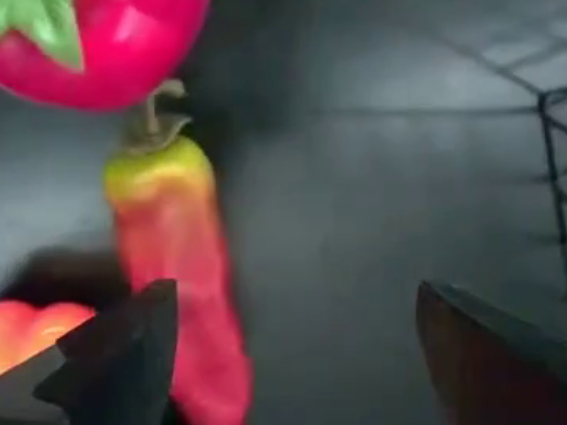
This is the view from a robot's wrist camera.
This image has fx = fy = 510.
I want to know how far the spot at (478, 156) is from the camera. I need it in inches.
7.4 in.
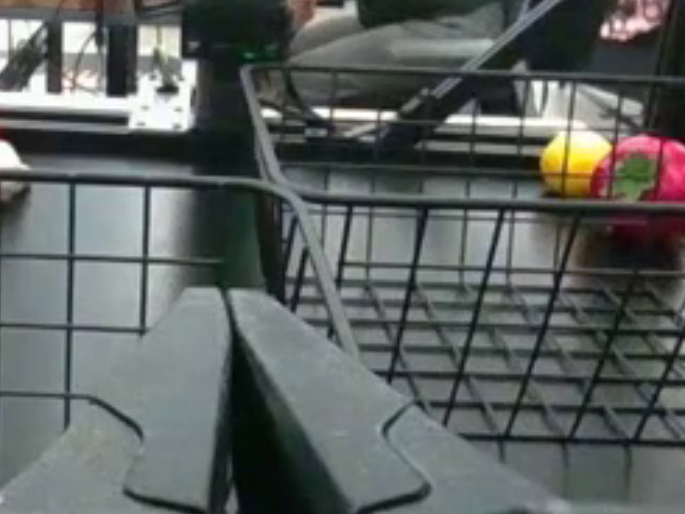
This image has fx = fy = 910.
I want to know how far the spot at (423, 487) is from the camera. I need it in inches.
2.6 in.
